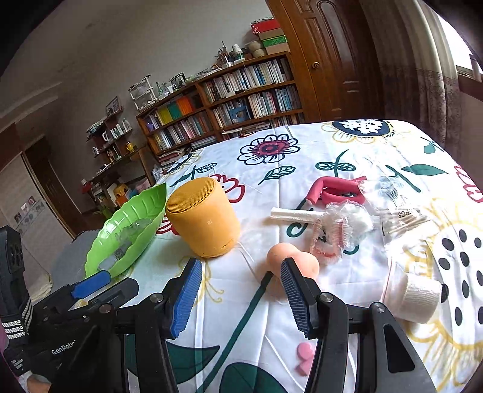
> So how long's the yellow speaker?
9.4 cm.
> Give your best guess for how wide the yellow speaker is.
6.5 cm.
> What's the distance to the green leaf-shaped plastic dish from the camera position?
37.8 cm.
